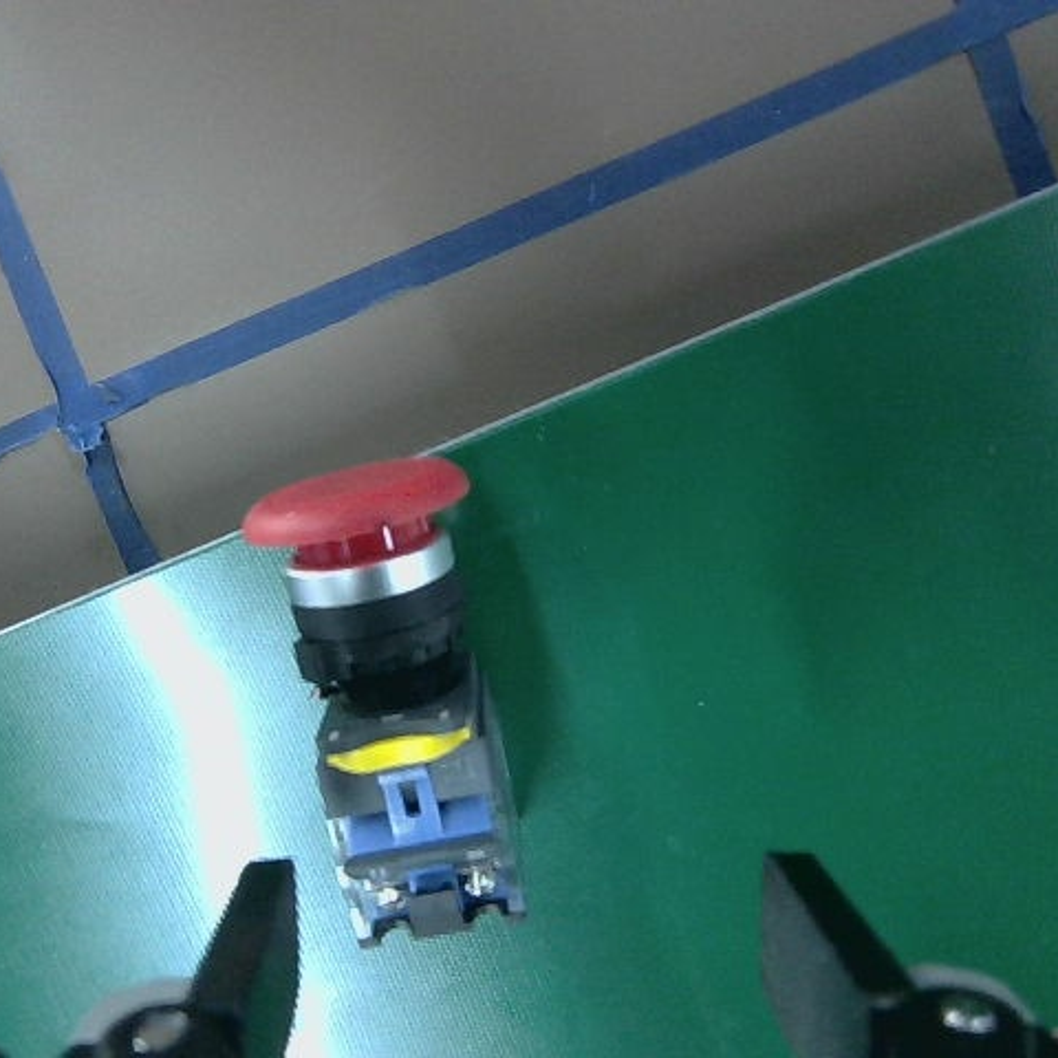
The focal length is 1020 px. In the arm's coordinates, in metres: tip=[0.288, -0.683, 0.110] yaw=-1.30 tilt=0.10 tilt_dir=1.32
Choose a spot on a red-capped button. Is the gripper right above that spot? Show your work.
Red-capped button: pixel (353, 516)
Spot straight below the gripper: (529, 843)
Offset right in the image ≈ -0.028 m
Offset up in the image ≈ 0.062 m
Image right, in the arm's axes = (cos(yaw), sin(yaw)) = (cos(-1.30), sin(-1.30)) = (0.267, -0.964)
Image up, in the arm's axes = (-sin(yaw), cos(yaw)) = (0.964, 0.267)
Move = offset right × image right + offset up × image up = -0.028 × (0.267, -0.964) + 0.062 × (0.964, 0.267) = (0.052, 0.044) m
New position = tip + move = (0.288, -0.683) + (0.052, 0.044) = (0.340, -0.639) m
Length of the move = √(0.052² + 0.044²) = 0.068 m
Lined up (within 0.02 m)? 0.068 ≥ 0.02, so no
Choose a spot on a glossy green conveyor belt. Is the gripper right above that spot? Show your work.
Glossy green conveyor belt: pixel (810, 574)
Spot straight below the gripper: (529, 843)
Offset right in the image ≈ 0.054 m
Offset up in the image ≈ 0.048 m
Image right, in the arm's axes = (cos(yaw), sin(yaw)) = (cos(-1.30), sin(-1.30)) = (0.267, -0.964)
Image up, in the arm's axes = (-sin(yaw), cos(yaw)) = (0.964, 0.267)
Move = offset right × image right + offset up × image up = 0.054 × (0.267, -0.964) + 0.048 × (0.964, 0.267) = (0.061, -0.039) m
New position = tip + move = (0.288, -0.683) + (0.061, -0.039) = (0.349, -0.722) m
Length of the move = √(0.061² + (-0.039)²) = 0.072 m
Lined up (within 0.02 m)? 0.072 ≥ 0.02, so no
